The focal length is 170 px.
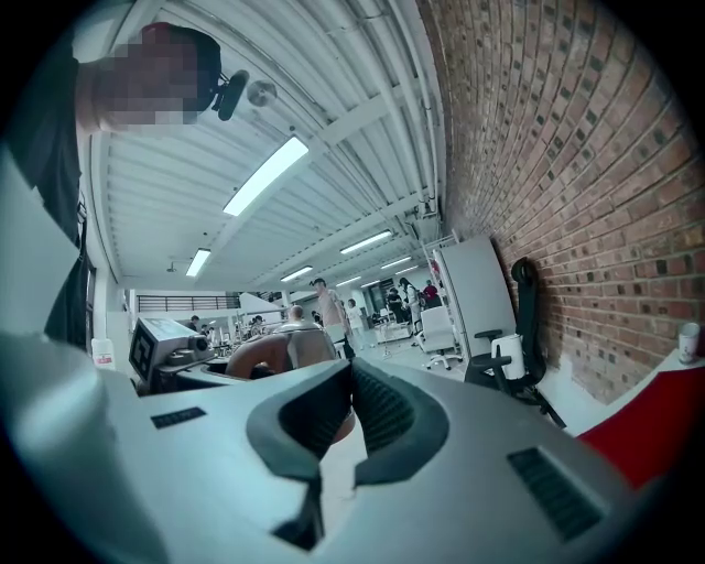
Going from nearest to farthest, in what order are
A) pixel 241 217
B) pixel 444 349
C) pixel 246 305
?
pixel 241 217 < pixel 444 349 < pixel 246 305

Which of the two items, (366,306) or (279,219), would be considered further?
(366,306)

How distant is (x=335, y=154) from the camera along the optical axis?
159.6 cm

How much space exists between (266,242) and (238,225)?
3.382 ft

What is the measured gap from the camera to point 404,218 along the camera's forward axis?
337.1 centimetres

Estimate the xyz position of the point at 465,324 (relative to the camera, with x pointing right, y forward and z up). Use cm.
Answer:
(103.3, 129.4, -40.1)

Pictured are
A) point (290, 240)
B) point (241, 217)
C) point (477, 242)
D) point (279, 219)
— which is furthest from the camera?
point (290, 240)

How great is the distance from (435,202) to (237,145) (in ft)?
8.966

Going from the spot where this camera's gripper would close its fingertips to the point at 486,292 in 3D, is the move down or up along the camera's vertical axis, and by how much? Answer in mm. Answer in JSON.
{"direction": "down", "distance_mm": 59}

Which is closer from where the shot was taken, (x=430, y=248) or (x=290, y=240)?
(x=430, y=248)

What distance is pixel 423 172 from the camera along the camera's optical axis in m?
1.828

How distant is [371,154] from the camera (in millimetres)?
1777

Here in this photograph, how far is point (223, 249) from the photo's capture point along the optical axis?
277.5 centimetres

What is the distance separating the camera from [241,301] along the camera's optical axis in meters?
3.690

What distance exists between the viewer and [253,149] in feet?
4.213

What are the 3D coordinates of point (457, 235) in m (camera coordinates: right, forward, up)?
(1.837, 2.509, 0.766)

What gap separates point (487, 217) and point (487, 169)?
503 mm

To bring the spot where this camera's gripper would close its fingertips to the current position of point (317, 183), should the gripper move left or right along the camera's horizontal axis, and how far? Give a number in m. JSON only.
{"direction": "left", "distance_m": 0.436}

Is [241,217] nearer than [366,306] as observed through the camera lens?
Yes

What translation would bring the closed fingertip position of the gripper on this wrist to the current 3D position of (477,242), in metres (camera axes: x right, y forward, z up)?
(1.190, 1.202, 0.398)

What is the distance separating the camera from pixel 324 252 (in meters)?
3.995

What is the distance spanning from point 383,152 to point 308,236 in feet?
7.106

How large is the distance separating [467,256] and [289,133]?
6.761 feet

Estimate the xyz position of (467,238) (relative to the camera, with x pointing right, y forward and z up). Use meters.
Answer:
(1.674, 2.053, 0.592)

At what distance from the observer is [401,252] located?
4.045 m

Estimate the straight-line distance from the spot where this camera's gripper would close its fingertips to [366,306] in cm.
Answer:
395.7

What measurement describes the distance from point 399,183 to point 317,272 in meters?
2.806
